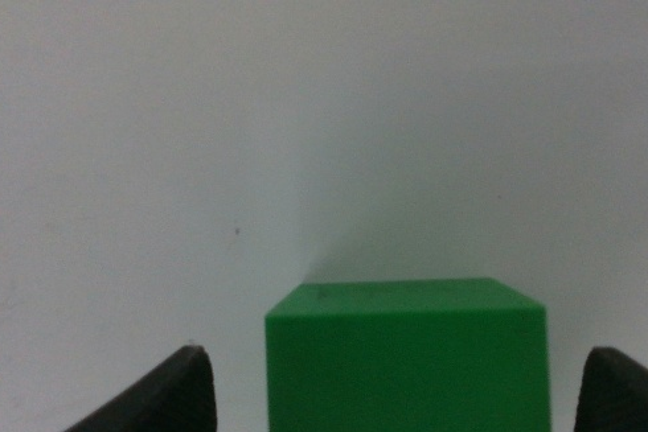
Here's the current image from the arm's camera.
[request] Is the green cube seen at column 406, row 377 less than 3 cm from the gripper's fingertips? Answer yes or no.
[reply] Yes.
